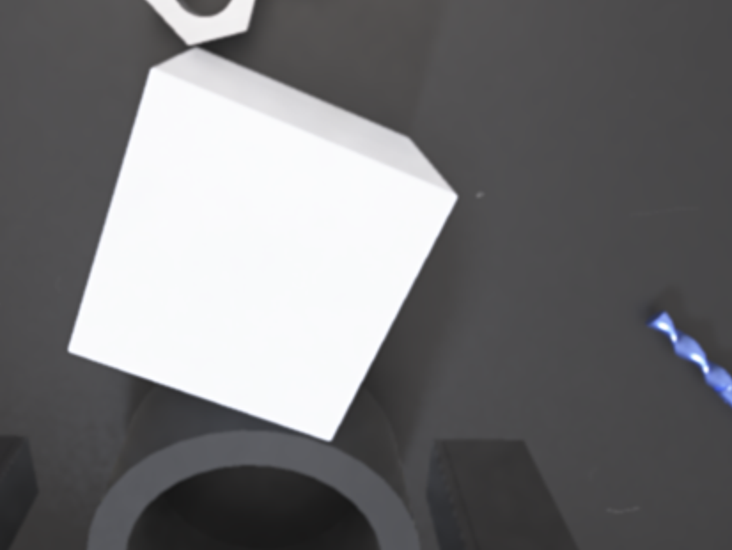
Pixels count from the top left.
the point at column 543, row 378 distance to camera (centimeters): 23
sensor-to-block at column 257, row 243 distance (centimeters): 14
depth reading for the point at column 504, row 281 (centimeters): 22
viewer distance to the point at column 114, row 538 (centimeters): 18
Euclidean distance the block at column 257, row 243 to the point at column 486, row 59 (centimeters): 9
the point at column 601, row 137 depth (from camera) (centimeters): 21
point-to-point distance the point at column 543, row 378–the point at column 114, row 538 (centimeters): 15
